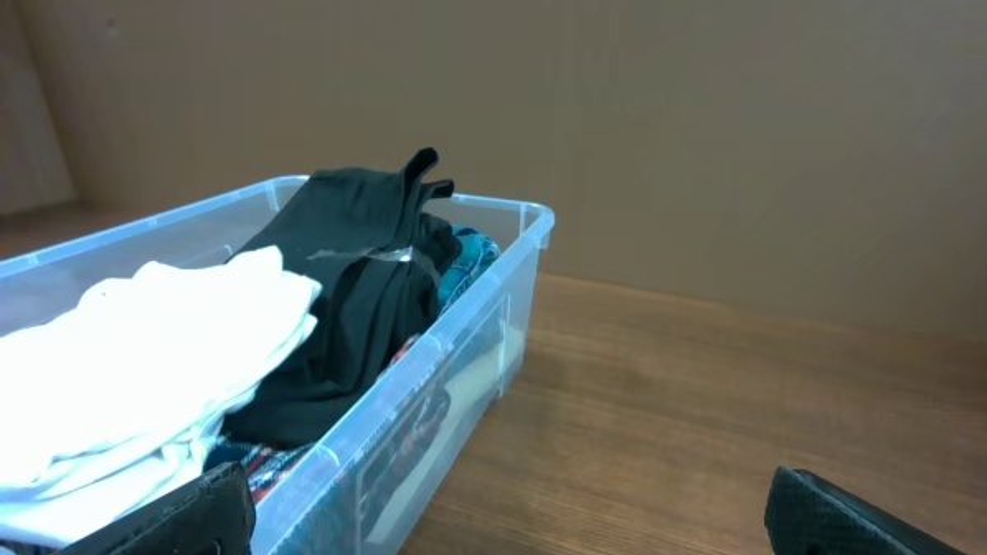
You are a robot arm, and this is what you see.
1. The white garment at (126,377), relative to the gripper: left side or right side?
Left
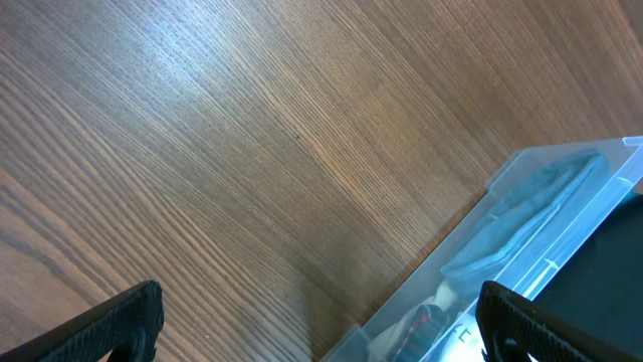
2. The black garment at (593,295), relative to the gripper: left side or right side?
Right
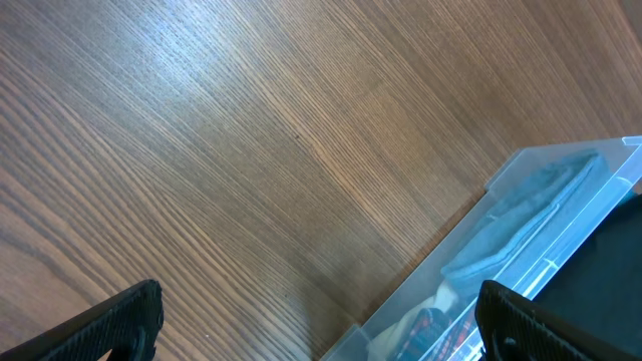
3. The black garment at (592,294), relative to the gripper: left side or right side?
Right
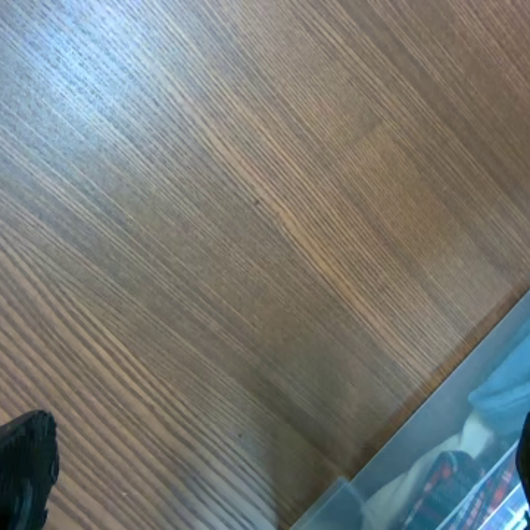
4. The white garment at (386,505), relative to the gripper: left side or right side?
Right
